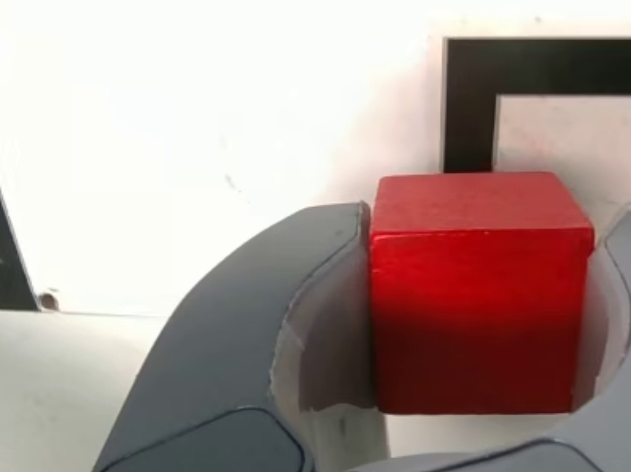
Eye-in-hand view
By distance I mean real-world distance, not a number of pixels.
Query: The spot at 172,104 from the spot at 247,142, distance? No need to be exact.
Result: 3cm
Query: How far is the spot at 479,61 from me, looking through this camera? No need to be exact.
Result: 20cm
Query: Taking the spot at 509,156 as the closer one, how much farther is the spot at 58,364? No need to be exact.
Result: 8cm
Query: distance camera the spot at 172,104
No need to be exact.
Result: 22cm
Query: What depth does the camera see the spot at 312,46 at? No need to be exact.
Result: 21cm
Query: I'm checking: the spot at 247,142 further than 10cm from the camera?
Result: Yes
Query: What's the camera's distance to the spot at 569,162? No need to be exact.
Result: 21cm
